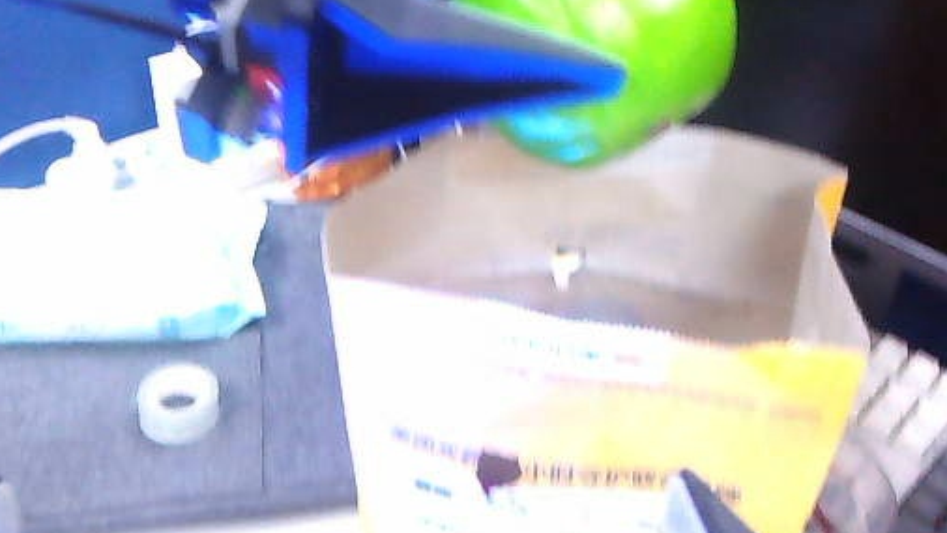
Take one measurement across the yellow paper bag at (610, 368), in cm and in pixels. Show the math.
Physical size ≈ 15.8 cm
Edges: (340, 378), (868, 359)
Size in the image = √((868 − 340)² + (378 − 359)²) = 528 px
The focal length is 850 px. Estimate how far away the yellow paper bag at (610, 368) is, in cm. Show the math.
Distance = focal length × physical size ÷ size in the image = 850 × 15.8 ÷ 528 = 25.4 cm
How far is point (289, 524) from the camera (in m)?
0.487
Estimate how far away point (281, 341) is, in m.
0.575
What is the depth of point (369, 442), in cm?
29.9
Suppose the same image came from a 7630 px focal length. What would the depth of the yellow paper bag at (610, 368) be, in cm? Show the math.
Distance = focal length × physical size ÷ size in the image = 7630 × 15.8 ÷ 528 = 228.3 cm
